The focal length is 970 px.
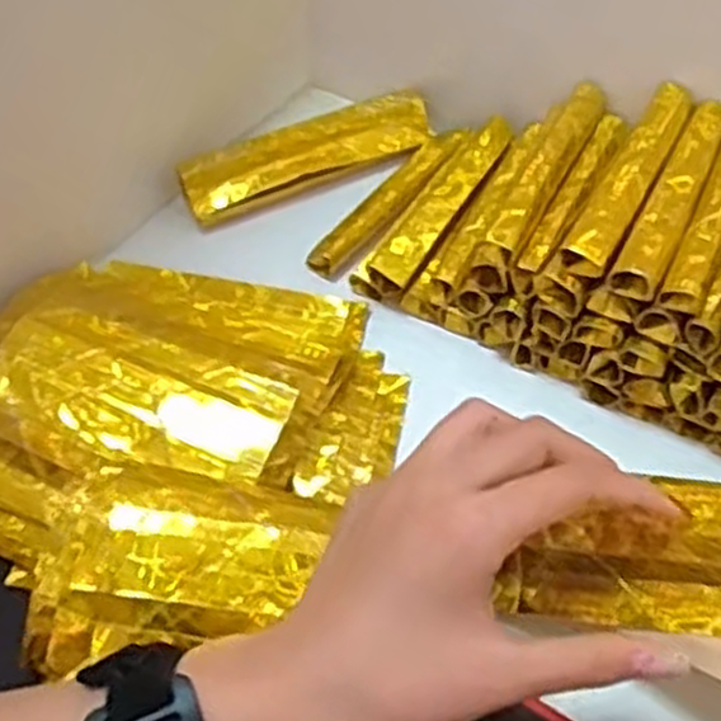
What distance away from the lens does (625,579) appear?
38.2 centimetres

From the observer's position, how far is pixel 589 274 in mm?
423

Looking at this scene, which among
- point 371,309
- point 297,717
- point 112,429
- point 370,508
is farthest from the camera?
point 371,309

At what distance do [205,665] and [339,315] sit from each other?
214 mm

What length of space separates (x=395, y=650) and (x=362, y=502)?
2.27 inches

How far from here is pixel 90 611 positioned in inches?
14.92

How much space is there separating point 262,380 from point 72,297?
105 millimetres

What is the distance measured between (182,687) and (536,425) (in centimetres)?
15.1

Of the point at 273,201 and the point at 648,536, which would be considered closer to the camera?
the point at 648,536

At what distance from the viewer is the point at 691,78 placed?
73.4 cm

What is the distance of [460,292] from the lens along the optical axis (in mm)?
481

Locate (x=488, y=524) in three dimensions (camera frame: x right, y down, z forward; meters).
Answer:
(0.041, 0.052, 0.329)

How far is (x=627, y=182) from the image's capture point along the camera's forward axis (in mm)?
438

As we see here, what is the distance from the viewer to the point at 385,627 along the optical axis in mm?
330

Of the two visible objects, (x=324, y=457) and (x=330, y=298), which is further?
(x=330, y=298)

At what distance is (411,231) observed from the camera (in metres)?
0.499

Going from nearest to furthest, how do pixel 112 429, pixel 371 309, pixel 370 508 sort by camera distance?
pixel 370 508, pixel 112 429, pixel 371 309

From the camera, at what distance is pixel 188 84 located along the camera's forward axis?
21.55 inches

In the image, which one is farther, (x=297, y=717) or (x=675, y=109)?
(x=675, y=109)

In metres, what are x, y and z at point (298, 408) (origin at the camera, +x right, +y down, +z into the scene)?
(-0.027, 0.020, 0.438)

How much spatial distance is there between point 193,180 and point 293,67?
0.394 ft

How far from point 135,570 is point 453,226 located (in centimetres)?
23.9

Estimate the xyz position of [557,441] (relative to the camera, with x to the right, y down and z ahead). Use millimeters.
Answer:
(72, 28, 363)
